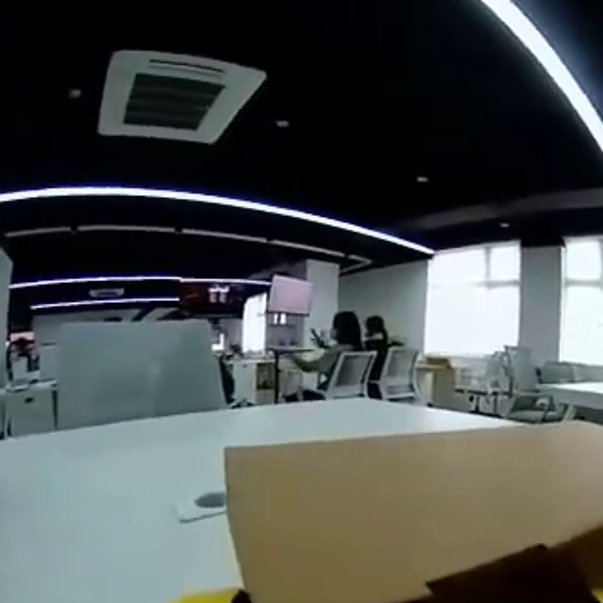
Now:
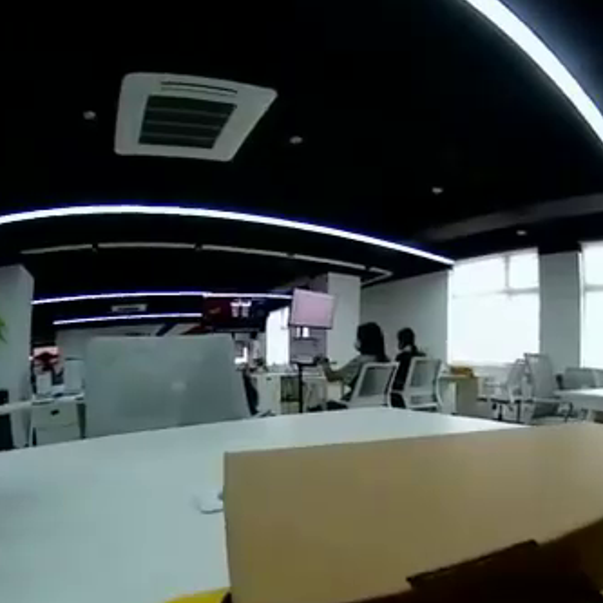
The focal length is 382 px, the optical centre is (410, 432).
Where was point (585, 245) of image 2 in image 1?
[569, 240]
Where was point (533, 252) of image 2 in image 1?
[515, 245]
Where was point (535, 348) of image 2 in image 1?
[514, 341]
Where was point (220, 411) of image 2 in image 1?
[196, 401]
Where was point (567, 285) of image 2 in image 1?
[548, 279]
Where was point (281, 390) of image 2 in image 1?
[257, 377]
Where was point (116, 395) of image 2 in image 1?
[92, 383]
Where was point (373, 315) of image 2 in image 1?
[351, 304]
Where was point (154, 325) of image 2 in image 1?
[131, 309]
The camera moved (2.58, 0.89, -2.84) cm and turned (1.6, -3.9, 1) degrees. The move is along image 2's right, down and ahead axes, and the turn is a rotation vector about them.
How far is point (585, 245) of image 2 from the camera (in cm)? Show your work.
In image 1: (569, 240)
Lens distortion: too large to triangulate
Estimated depth ≈ 425.0 cm
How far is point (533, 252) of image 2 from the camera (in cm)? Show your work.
In image 1: (515, 245)
Lens distortion: too large to triangulate
Estimated depth ≈ 474.2 cm
